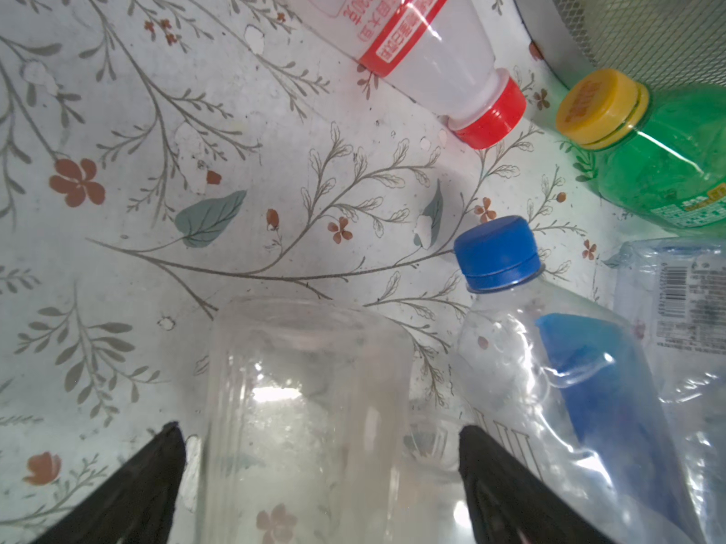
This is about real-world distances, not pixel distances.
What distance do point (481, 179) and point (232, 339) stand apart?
0.494ft

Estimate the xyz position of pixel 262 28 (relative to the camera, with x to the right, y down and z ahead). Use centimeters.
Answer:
(-4.5, -10.2, 13.1)

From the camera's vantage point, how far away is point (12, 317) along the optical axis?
10.0 cm

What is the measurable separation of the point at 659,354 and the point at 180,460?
9.19 inches

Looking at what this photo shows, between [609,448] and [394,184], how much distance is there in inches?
5.09

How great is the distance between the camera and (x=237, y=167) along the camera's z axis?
5.05 inches

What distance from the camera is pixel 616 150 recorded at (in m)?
0.170

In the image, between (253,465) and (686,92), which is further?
(686,92)

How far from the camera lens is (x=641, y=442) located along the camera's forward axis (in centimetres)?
12.5

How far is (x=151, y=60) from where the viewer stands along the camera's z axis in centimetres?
11.5

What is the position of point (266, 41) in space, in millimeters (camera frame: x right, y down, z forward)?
(-44, -97, 131)

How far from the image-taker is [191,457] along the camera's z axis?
0.124 meters

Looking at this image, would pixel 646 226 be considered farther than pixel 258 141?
Yes

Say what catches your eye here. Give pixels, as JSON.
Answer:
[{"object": "clear bottle", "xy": [306, 377]}, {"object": "green bottle", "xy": [693, 160]}]

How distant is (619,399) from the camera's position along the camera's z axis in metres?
0.123

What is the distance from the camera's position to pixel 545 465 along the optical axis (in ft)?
0.414

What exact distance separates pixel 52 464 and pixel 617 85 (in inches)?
11.01

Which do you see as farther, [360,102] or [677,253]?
[677,253]
